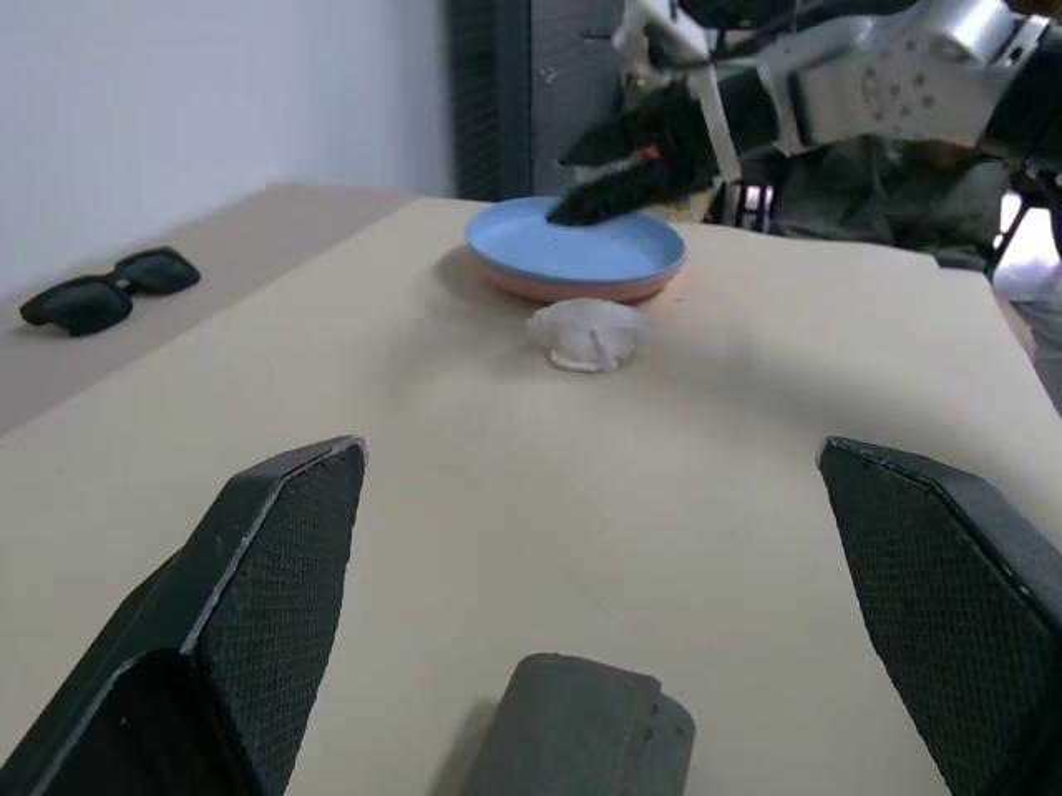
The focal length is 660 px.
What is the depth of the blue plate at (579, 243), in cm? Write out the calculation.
True size ~ 19.0 cm
Edge pixels: (466, 229), (684, 257)
Size in the image = sqrt((684 - 466)**2 + (257 - 229)**2) = 220 px
Depth = focal length * true size / size in the image = 660 * 19.0 / 220 = 57.0 cm
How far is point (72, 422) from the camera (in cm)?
38.8
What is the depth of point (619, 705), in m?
0.20
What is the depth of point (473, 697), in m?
0.23
